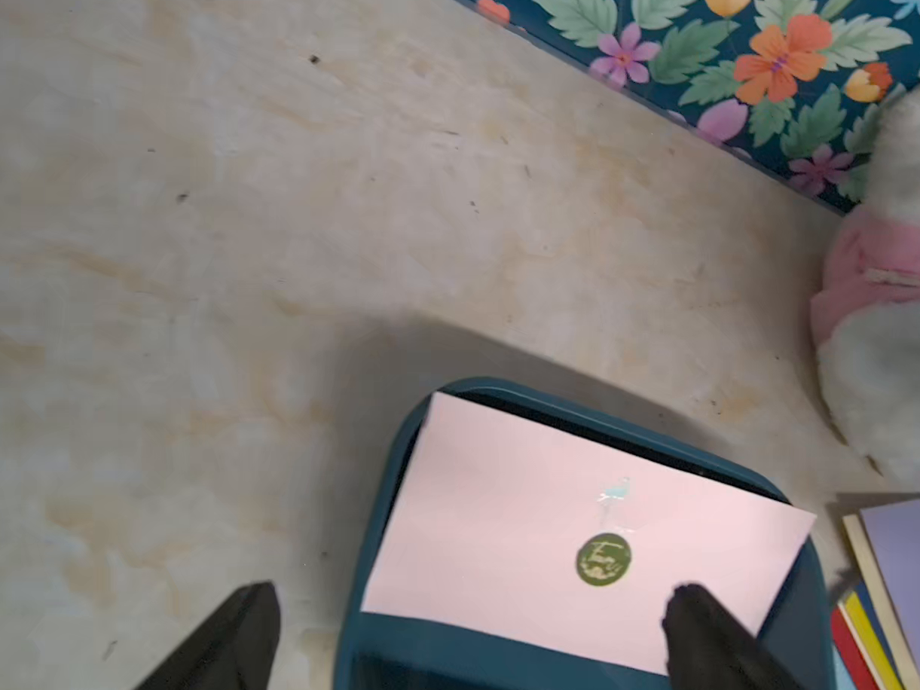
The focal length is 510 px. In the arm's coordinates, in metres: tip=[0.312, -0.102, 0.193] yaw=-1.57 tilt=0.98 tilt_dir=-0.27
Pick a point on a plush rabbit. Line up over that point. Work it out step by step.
Plush rabbit: pixel (915, 306)
Where the gripper would land: (361, 599)
Gap right in the picture ≈ 0.347 m
Gap up in the picture ≈ 0.164 m
Picture right, in the arm's axes = (cos(yaw), sin(yaw)) = (cos(-1.57), sin(-1.57)) = (0.001, -1.000)
Picture up, in the arm's axes = (-sin(yaw), cos(yaw)) = (1.000, 0.001)
Move = gap right × picture right + gap up × picture up = 0.347 × (0.001, -1.000) + 0.164 × (1.000, 0.001) = (0.164, -0.347) m
Goal = tip + move = (0.312, -0.102) + (0.164, -0.347) = (0.476, -0.449) m
Distance to move = √(0.164² + (-0.347)²) = 0.384 m
Lined up before the move (within 0.02 m)? 0.384 ≥ 0.02, so no
